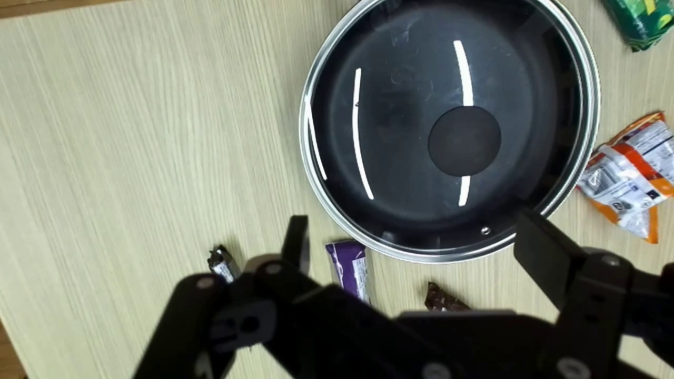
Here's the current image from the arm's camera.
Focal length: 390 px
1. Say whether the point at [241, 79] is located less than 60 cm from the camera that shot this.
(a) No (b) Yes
(b)
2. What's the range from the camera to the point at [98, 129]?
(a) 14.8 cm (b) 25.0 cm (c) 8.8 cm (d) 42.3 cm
(d)
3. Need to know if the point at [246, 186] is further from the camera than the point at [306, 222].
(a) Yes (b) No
(a)
